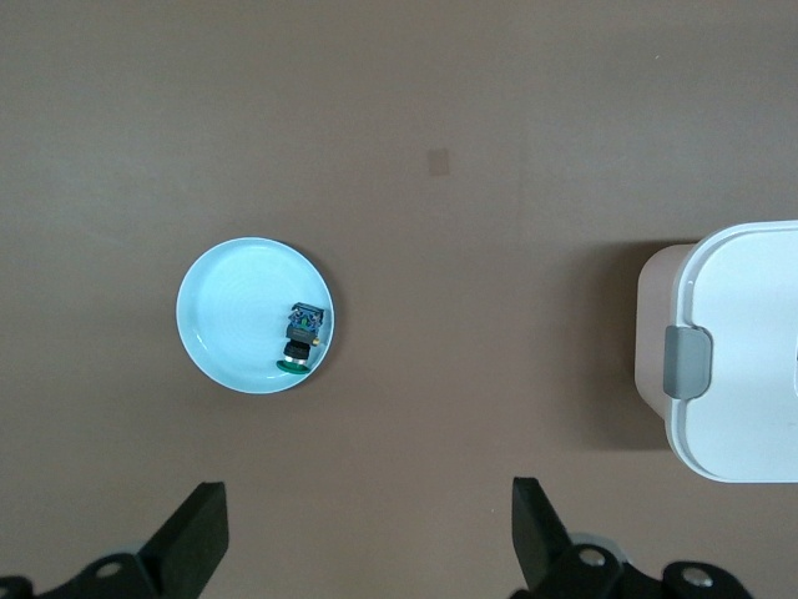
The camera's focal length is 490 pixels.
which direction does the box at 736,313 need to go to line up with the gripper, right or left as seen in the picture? left
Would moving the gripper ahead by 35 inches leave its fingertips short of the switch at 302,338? no
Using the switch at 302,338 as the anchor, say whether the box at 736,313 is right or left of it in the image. right
